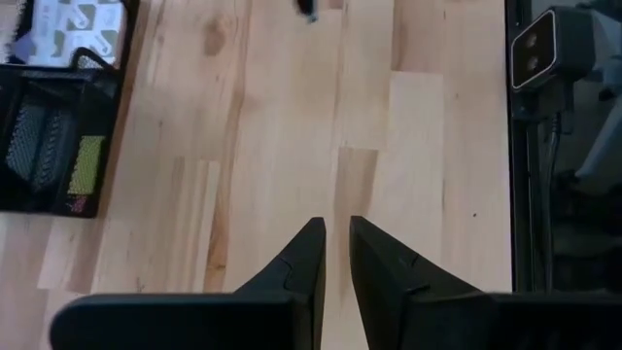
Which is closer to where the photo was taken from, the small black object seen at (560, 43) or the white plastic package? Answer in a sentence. Comparing the small black object seen at (560, 43) with the white plastic package, the nearer to the camera is the small black object.
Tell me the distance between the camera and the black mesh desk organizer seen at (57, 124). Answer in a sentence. From where the picture was taken, the black mesh desk organizer seen at (57, 124) is about 26.6 cm away.
